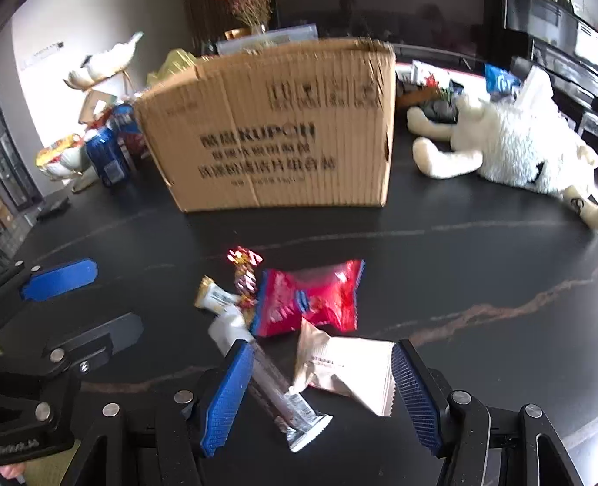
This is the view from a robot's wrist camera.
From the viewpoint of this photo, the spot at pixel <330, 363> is 14.2 cm away.
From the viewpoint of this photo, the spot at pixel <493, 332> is 15.8 cm away.
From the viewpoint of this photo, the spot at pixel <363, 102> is 18.1 cm away.
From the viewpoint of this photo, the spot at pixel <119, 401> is 15.9 cm away.
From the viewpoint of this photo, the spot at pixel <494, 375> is 13.6 cm away.
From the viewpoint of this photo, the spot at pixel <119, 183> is 42.8 cm away.
